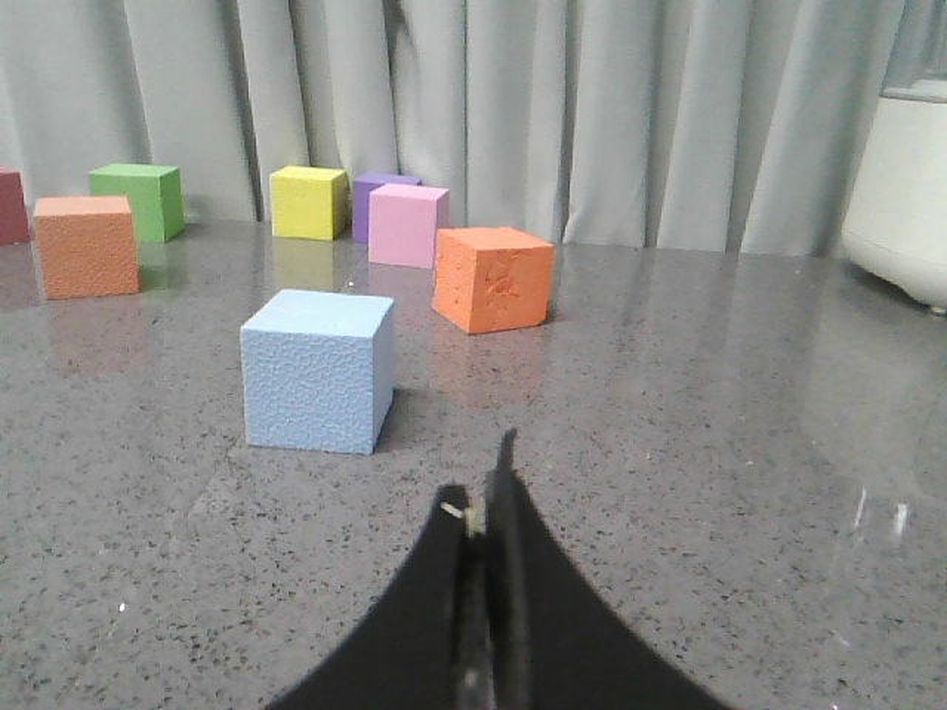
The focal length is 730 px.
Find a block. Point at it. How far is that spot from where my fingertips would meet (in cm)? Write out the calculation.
Where the fingertips would meet: pixel (487, 537), depth ≈ 11.7 cm
Block: pixel (317, 351), depth ≈ 32.7 cm
Forward = object depth - fingertip depth = 32.7 - 11.7 = 21.0 cm
Right of the fingertips ≈ -7.1 cm
Down from the fingertips ≈ -2.6 cm
Distance = sqrt(forward^2 + right^2 + down^2) = sqrt(21.0^2 + (-7.1)^2 + (-2.6)^2) = 22.3 cm
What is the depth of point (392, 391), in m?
0.40
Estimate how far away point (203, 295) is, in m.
0.55
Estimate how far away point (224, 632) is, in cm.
23.5
